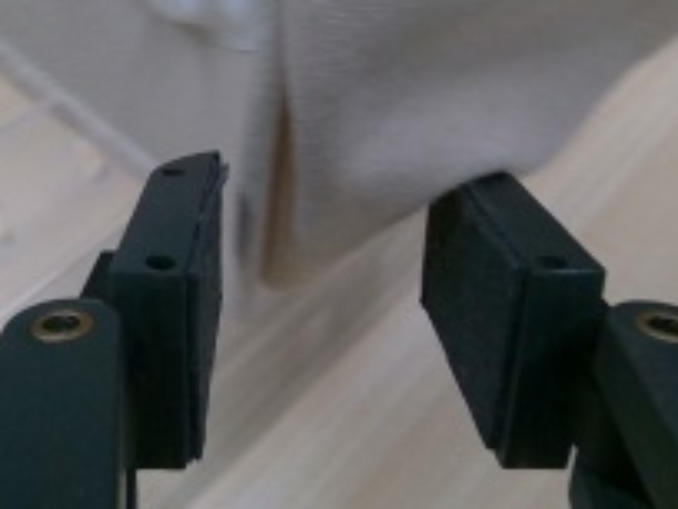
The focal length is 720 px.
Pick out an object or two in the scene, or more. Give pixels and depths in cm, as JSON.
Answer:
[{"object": "cloth", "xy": [506, 1], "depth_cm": 9.9}]

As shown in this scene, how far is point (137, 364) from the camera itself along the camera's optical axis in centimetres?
8.1

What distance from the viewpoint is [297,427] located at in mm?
219

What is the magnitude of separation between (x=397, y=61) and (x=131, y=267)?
0.05 m

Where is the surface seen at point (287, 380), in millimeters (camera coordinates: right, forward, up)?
(-17, 228, -39)

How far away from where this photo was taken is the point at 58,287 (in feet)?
0.80

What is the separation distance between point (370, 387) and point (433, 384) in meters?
0.02

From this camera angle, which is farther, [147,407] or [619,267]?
[619,267]

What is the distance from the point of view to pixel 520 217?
3.69 inches

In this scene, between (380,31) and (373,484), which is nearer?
(380,31)

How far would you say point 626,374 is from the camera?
74 mm

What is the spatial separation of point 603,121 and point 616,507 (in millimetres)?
237

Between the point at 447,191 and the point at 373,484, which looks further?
the point at 373,484

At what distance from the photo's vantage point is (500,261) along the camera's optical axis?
0.09m

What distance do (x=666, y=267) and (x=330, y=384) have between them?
12.0 centimetres

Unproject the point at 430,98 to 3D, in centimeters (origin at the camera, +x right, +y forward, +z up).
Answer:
(1.4, 11.2, 2.4)

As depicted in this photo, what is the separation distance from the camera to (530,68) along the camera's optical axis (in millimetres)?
113

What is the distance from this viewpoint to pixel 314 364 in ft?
0.76
